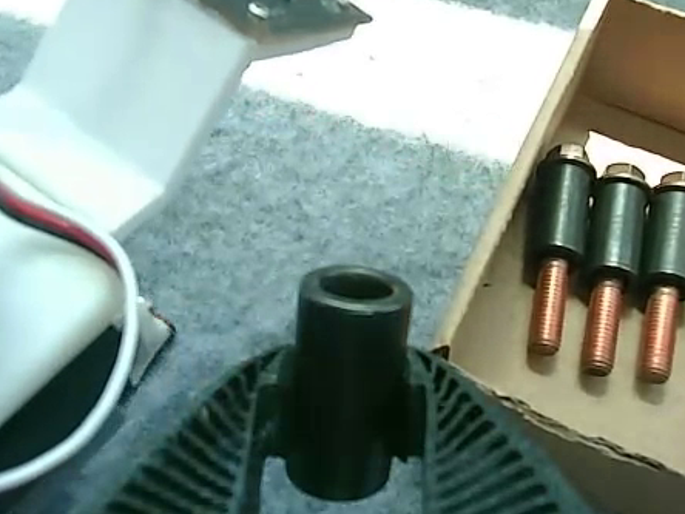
(1) The point at (540, 84) vs the point at (548, 391): how much deeper into the scene is the first (centimeters)? Roughly is fine.
Solution: 7 centimetres
(2) Hey, which is nearer the camera, the point at (292, 320) or the point at (670, 141)?
Solution: the point at (292, 320)
(3) Is the point at (17, 20) less than 10 centimetres from the camera? Yes or no?
Solution: no
(4) Between the point at (162, 249) and the point at (548, 391), how far is it (centimeters)? Roughly is fine.
Solution: 13 centimetres
(5) Let me know the depth of the point at (489, 2). I need it in centimeters. Roughly is fine.
Solution: 30 centimetres
(6) Under 10 centimetres from the camera, the point at (162, 249)? Yes or no?
Solution: no
